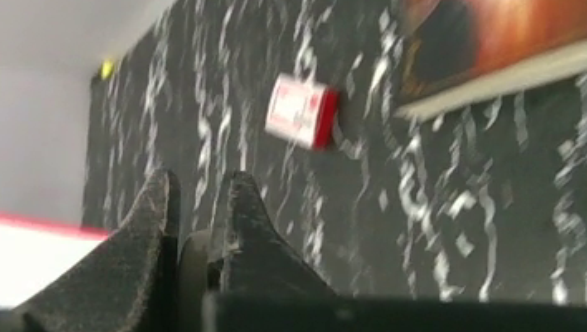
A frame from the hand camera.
- Work out how far the point at (584, 266) is from the camera's viewpoint. No need to be exact.
- around 31 centimetres
- How far is it from the point at (533, 155) over to the point at (206, 67)? No need to be exact.
- around 40 centimetres
- Distance, the point at (78, 155) to the point at (319, 47)? No need to be exact.
- around 63 centimetres
- What is the depth value of the point at (533, 155)? No need to be exact.
- around 34 centimetres
- please estimate depth for the point at (206, 67)
No need to be exact.
- around 67 centimetres
- What distance is the point at (229, 113) from the camera at? No need to be exact.
- around 62 centimetres
